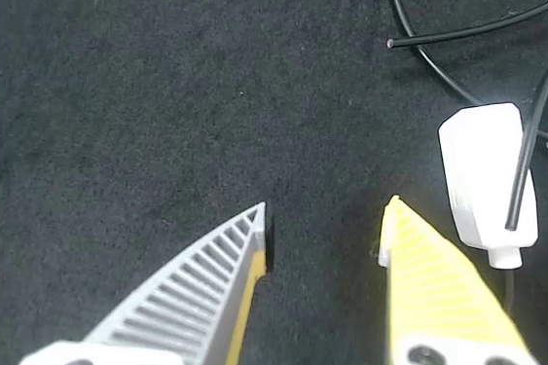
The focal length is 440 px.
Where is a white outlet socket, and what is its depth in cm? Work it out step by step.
Position in the image: (487, 177)
Opposite edges: (476, 106), (504, 269)
Span in the image = √((504 - 476)² + (269 - 106)²) = 165 px
Actual span ≈ 5.7 cm
Distance from the camera = focal length · actual span / span in the image = 440 · 5.7 / 165 = 15.2 cm
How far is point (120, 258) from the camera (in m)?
0.172
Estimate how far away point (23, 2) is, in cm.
19.3
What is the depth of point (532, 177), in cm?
17.4
